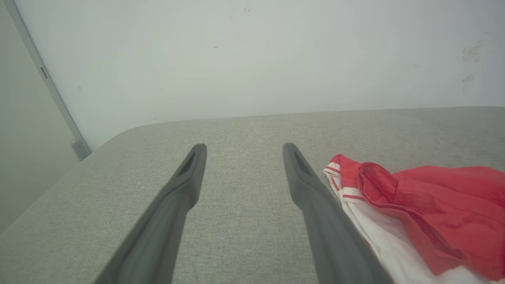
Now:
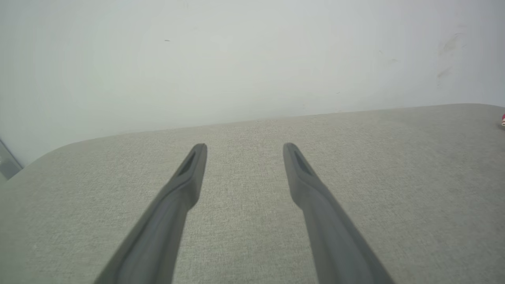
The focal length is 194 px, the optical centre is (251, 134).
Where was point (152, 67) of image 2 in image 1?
[202, 67]
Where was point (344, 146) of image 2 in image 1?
[362, 131]
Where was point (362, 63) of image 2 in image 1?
[386, 65]
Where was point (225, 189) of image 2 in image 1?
[267, 155]
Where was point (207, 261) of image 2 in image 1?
[259, 193]
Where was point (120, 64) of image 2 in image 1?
[177, 65]
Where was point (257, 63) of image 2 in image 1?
[289, 64]
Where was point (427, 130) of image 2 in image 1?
[438, 122]
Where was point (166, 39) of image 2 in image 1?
[215, 45]
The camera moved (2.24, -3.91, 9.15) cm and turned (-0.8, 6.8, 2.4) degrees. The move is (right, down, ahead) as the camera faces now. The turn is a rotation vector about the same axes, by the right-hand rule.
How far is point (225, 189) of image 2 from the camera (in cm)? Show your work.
In image 1: (267, 155)
Lens distortion: small
Without the rotation = (267, 155) rotated by (0.8, -6.8, -2.4) degrees = (245, 152)
Disparity in y = 152 - 189 = -37 px
Pixels from centre = 152 - 134 = 18 px
Depth = (focal length · move down - pixels from centre · move ahead) / disparity = (194 · (-3.91) - 18 · 9.15) / (-37) = (-758.54 - 164.7) / (-37) = -923.24 / (-37) = 25.0 cm
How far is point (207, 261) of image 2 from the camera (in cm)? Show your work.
In image 1: (259, 193)
Lens distortion: small
Without the rotation = (259, 193) rotated by (0.8, -6.8, -2.4) degrees = (238, 190)
Disparity in y = 190 - 261 = -71 px
Pixels from centre = 190 - 134 = 56 px
Depth = (focal length · move down - pixels from centre · move ahead) / disparity = (194 · (-3.91) - 56 · 9.15) / (-71) = (-758.54 - 512.4) / (-71) = -1270.94 / (-71) = 17.9 cm
